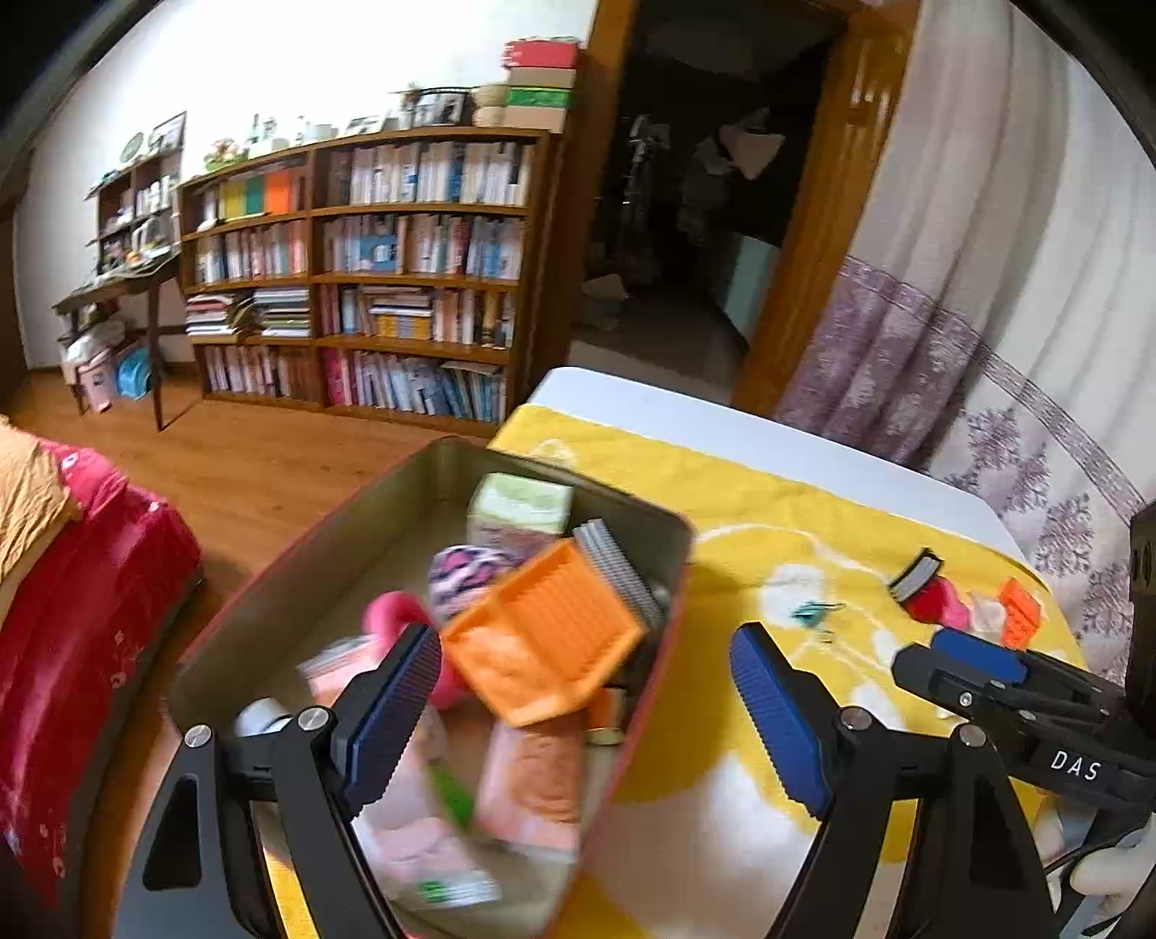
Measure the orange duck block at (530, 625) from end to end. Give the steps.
Real span: about 5.5 cm
Endpoints: (496, 582), (590, 698)
Span in pixels = sqrt((590 - 496)^2 + (698 - 582)^2) = 149 px
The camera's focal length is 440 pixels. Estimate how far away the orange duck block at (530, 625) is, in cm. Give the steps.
Depth = focal length * real span / span in pixels = 440 * 5.5 / 149 = 16.2 cm
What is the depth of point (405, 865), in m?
0.116
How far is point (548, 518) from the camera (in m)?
0.249
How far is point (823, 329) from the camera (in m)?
0.759
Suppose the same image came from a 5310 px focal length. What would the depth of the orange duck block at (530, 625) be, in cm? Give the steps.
Depth = focal length * real span / span in pixels = 5310 * 5.5 / 149 = 196.0 cm
